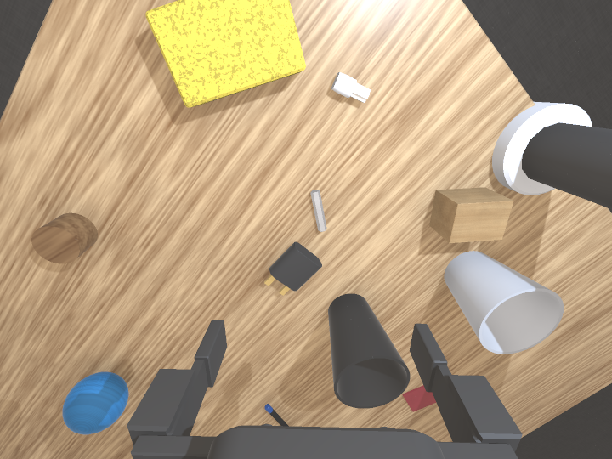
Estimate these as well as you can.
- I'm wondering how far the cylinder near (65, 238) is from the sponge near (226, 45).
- 0.225 m.
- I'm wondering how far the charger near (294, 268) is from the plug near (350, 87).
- 0.184 m.
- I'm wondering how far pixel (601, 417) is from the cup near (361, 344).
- 2.740 m.
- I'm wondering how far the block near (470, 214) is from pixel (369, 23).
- 0.195 m.
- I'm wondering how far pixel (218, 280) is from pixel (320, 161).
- 0.180 m.
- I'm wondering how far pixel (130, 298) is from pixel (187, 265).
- 0.083 m.
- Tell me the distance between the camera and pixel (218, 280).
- 0.344 m.
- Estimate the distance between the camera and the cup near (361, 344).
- 0.285 m.
